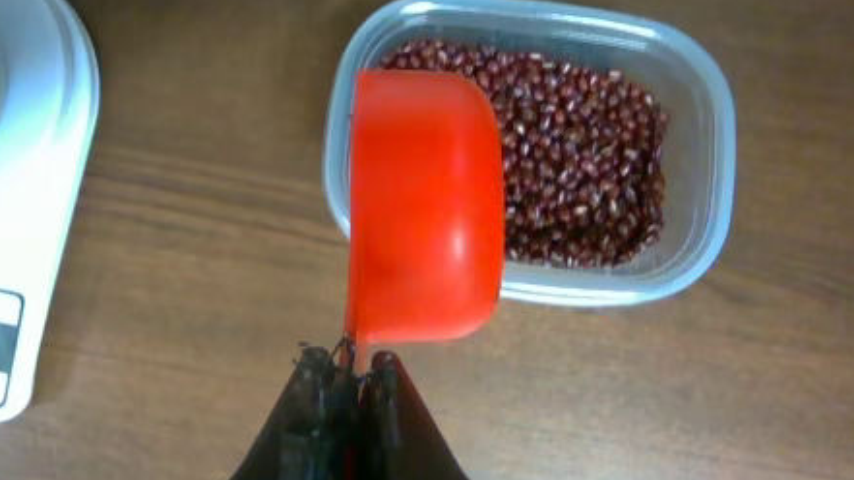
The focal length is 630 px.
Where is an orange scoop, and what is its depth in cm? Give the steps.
Position in the image: (425, 136)
Edge pixels: (351, 205), (502, 210)
Size in pixels = √((502 − 351)² + (210 − 205)²) = 151 px
Physical size ≈ 2.3 cm
Distance = focal length × physical size / size in pixels = 630 × 2.3 / 151 = 9.6 cm
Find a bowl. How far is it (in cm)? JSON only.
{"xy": [605, 39], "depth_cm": 26.5}
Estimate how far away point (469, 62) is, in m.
0.280
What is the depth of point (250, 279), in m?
0.317
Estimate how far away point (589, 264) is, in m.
0.272
